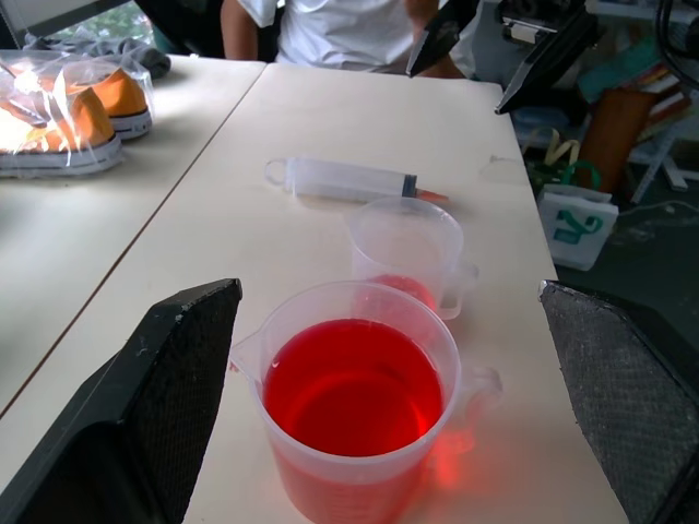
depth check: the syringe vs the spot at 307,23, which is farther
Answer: The spot at 307,23 is farther.
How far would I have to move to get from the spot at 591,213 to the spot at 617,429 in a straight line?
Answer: Around 144.3 centimeters.
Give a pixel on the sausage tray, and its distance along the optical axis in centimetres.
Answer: I can't tell, because I don't see any sausage tray.
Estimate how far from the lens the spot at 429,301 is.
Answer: Maybe 29.3 centimeters.
